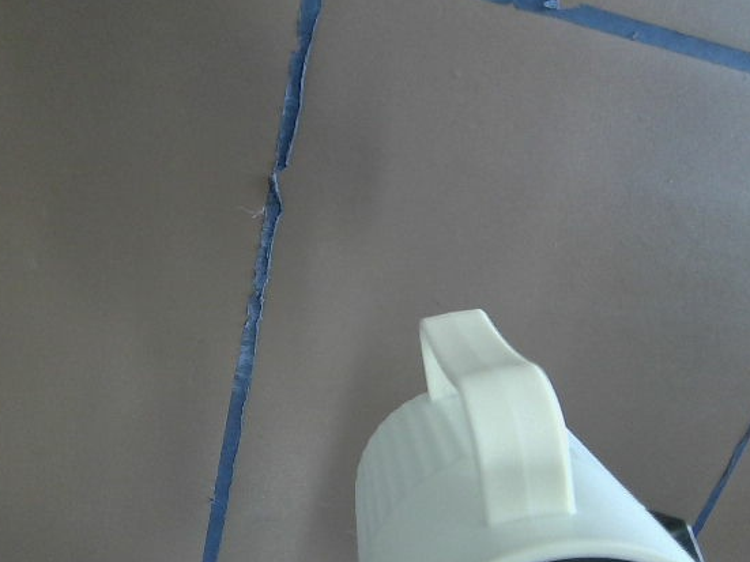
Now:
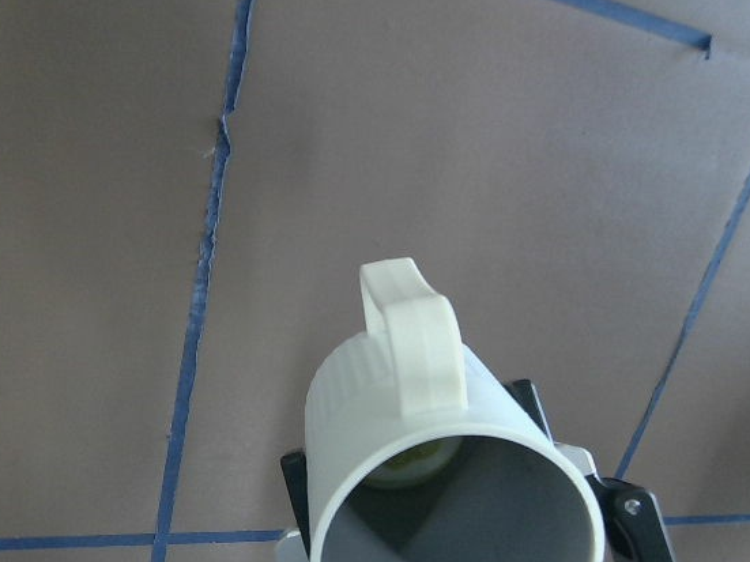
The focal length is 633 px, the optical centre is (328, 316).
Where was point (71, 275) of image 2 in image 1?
[113, 339]
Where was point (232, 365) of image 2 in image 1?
[278, 428]
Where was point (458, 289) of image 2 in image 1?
[522, 347]
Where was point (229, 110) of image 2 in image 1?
[280, 168]
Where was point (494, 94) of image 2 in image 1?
[570, 142]
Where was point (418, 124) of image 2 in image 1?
[485, 176]
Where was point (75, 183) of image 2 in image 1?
[117, 246]
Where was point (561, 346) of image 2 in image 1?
[633, 404]
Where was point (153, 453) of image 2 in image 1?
[195, 517]
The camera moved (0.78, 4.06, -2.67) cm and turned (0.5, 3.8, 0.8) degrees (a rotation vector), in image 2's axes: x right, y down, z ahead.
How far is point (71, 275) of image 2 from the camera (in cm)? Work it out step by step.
Match in image 1: (113, 339)
Lens distortion: small
With the camera's turn undone = (113, 339) rotated by (-0.5, -3.8, -0.8) degrees = (65, 349)
Parallax in y = 349 - 275 = 74 px
Pixels from centre = 349 - 316 = 33 px
Depth = (focal length * move down - pixels from centre * move ahead) / parallax = (633 * 4.06 - 33 * (-2.67)) / 74 = (2569.98 - (-88.11)) / 74 = 2658.09 / 74 = 35.9 cm
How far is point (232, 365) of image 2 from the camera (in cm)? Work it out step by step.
Match in image 1: (278, 428)
Lens distortion: small
With the camera's turn undone = (278, 428) rotated by (-0.5, -3.8, -0.8) degrees = (237, 436)
Parallax in y = 436 - 365 = 71 px
Pixels from centre = 436 - 316 = 120 px
Depth = (focal length * move down - pixels from centre * move ahead) / parallax = (633 * 4.06 - 120 * (-2.67)) / 71 = (2569.98 - (-320.4)) / 71 = 2890.38 / 71 = 40.7 cm
